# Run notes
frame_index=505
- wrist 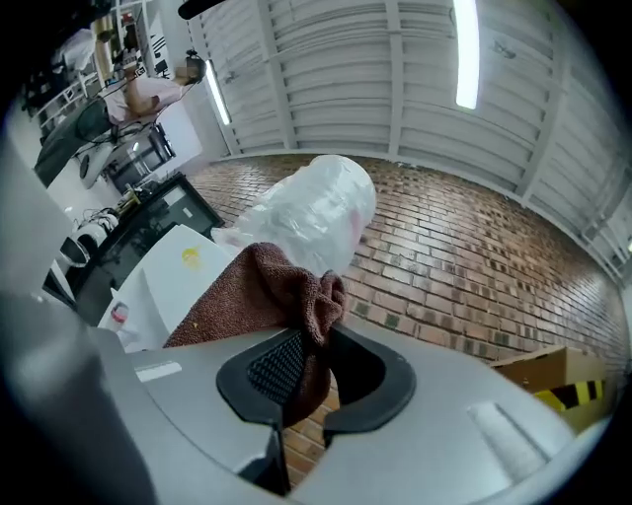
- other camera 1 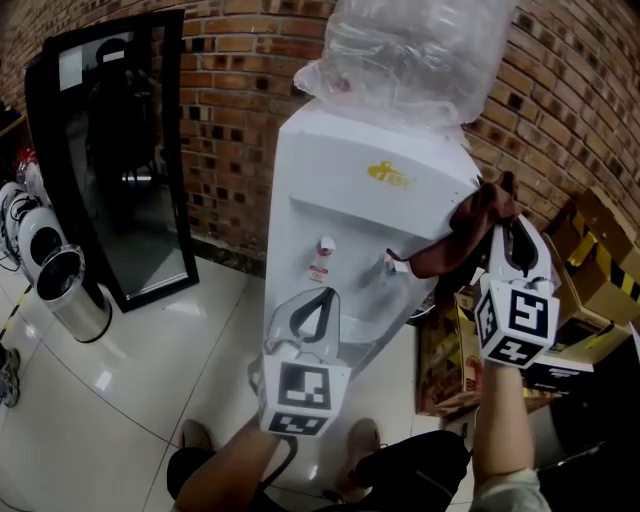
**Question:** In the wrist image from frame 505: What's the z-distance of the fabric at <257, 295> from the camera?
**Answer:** Around 10.2cm.

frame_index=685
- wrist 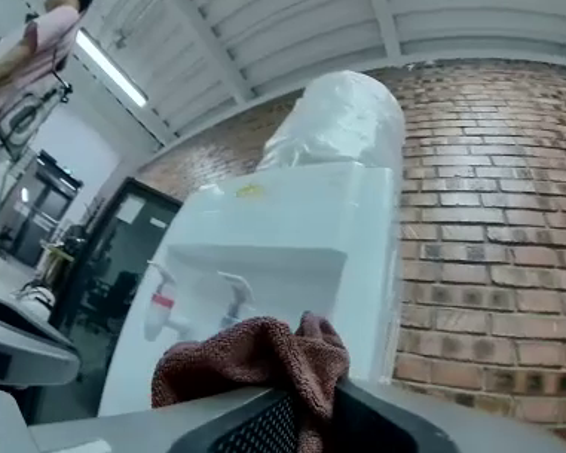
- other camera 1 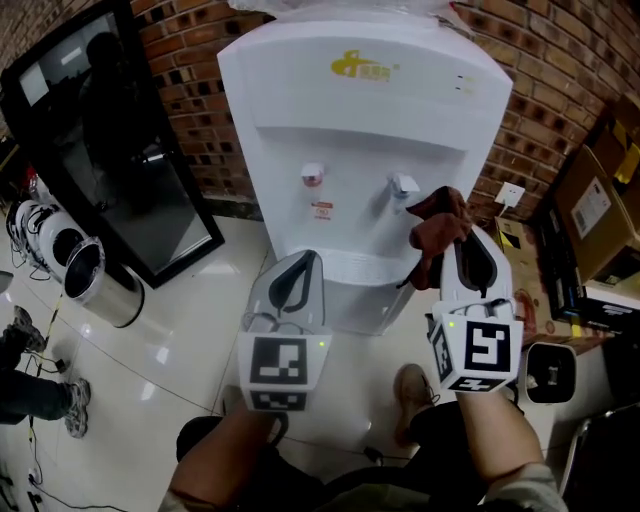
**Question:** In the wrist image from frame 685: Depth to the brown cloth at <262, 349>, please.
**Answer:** Close to 8.9cm.

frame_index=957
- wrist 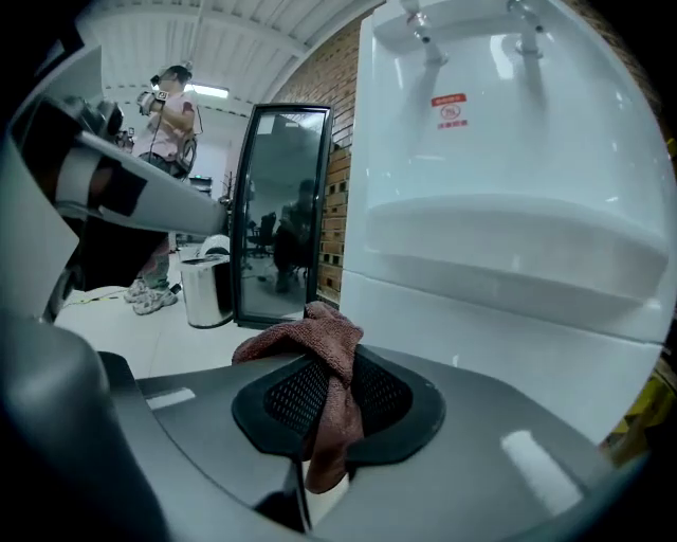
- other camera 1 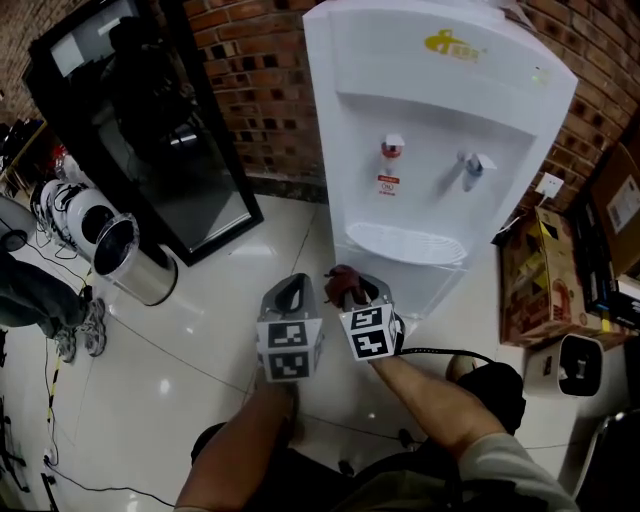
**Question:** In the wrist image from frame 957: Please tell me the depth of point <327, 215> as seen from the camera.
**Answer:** Around 81.1cm.

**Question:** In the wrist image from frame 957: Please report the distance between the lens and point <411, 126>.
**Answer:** Depth: 12.0cm.

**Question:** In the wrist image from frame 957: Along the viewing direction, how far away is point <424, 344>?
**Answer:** Its depth is about 10.2cm.

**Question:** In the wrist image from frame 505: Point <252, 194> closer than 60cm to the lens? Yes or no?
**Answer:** No.

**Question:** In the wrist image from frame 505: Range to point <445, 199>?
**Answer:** 81.7cm, roughly.

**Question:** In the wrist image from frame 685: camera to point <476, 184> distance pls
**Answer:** 54.4cm from the camera.

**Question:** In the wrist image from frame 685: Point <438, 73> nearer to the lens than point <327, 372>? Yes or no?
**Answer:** No.

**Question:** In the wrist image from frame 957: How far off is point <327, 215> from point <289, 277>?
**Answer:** Just about 38.2cm.

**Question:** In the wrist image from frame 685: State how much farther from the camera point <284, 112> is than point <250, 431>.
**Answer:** Point <284, 112> sits 148.8cm further back.

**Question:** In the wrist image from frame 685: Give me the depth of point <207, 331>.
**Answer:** Looks like 21.9cm.

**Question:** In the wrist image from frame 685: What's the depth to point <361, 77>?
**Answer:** Around 47.0cm.

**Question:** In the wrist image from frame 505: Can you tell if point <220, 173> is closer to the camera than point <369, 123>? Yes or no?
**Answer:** No.

